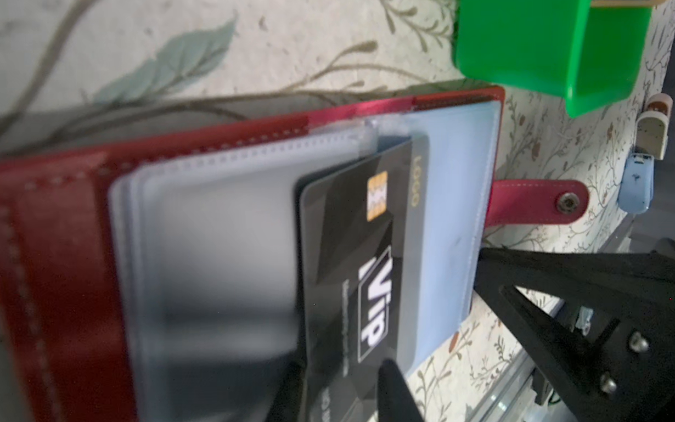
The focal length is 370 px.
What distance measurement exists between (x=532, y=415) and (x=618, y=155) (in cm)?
25.1

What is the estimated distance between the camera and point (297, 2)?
0.079 m

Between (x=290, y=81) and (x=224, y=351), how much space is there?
5.6 cm

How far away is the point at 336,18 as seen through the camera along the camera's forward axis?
88 millimetres

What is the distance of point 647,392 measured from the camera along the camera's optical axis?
14.2 centimetres

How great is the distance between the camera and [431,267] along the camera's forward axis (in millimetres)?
136

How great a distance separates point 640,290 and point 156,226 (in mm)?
165

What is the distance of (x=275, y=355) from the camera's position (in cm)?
8.8

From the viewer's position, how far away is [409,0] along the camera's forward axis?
0.104m

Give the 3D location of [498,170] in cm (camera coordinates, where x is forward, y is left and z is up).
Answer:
(17.9, -7.9, 1.9)

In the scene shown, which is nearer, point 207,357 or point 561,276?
point 207,357

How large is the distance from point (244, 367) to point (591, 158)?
32.4 centimetres

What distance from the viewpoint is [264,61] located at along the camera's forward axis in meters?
0.078

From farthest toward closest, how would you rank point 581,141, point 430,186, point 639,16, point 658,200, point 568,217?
point 658,200 > point 581,141 > point 568,217 > point 639,16 > point 430,186

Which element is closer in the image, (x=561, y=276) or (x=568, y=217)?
(x=561, y=276)

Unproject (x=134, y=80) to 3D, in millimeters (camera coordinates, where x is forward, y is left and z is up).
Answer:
(62, 35, 21)

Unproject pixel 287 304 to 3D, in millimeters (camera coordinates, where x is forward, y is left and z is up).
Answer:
(86, 11, -19)

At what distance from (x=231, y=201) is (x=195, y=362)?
0.030 m

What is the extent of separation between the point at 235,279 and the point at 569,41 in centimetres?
9.7

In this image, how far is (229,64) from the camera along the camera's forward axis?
0.073m

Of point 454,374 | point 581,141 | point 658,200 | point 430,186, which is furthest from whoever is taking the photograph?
point 658,200

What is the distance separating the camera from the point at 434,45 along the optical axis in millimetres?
117

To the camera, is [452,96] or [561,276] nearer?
[452,96]
